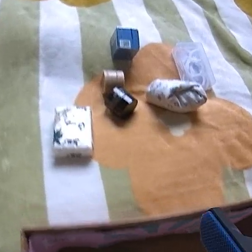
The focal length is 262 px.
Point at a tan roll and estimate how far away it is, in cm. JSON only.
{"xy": [113, 77], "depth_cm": 36.1}
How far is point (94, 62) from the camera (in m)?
0.391
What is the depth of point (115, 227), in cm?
19.4
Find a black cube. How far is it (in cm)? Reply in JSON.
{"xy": [119, 102], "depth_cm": 34.4}
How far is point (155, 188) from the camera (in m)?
0.306
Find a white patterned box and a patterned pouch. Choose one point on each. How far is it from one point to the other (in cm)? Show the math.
White patterned box: at (73, 131), depth ≈ 31.6 cm
Patterned pouch: at (176, 94), depth ≈ 33.5 cm
Difference across the image ≈ 14.4 cm
Depth difference = 33.5 - 31.6 = 1.9 cm
Total distance = √(difference across the image² + depth difference²) = √(14.4² + 1.9²) = 14.5 cm
